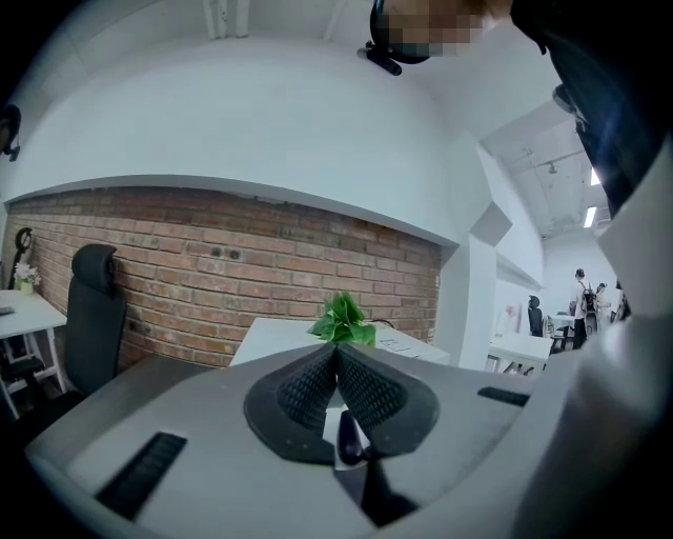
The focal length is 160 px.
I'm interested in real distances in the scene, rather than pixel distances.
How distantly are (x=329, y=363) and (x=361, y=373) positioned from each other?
0.03m

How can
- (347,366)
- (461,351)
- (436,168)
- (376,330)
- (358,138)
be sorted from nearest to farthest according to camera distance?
(347,366) → (376,330) → (358,138) → (461,351) → (436,168)

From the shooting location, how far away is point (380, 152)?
57.9cm

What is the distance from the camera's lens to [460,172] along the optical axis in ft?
2.33

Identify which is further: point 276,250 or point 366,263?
point 366,263

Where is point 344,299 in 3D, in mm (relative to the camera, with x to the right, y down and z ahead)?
(17, 64, 319)

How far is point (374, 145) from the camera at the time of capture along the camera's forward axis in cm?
57.4

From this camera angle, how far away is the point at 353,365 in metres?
0.09

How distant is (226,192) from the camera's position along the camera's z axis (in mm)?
476

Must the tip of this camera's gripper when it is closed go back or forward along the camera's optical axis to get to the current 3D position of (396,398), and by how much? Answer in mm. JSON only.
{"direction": "back", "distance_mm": 54}

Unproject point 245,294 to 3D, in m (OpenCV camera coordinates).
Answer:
(-0.315, 0.091, 0.505)

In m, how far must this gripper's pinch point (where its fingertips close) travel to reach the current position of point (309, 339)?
0.24

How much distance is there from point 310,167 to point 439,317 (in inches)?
37.95

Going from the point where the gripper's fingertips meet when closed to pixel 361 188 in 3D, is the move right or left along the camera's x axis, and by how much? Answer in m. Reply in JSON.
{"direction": "right", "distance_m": 0.082}

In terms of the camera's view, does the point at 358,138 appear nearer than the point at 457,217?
Yes

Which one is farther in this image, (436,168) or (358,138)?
(436,168)

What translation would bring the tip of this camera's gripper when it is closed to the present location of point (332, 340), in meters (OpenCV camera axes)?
(-0.014, 0.089, 0.184)

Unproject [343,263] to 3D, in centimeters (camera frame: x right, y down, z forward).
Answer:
(2.9, -1.8, 63.3)

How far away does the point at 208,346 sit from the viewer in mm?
440

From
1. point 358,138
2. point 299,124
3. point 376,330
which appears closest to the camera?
point 376,330

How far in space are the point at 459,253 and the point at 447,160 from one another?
2.026ft

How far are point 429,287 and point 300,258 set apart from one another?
69.7 cm

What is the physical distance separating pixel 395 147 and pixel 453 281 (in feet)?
2.44

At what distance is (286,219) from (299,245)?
0.11 meters

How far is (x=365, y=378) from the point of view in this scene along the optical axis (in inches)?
2.96

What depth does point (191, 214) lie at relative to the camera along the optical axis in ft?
1.46

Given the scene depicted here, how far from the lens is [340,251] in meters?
0.63
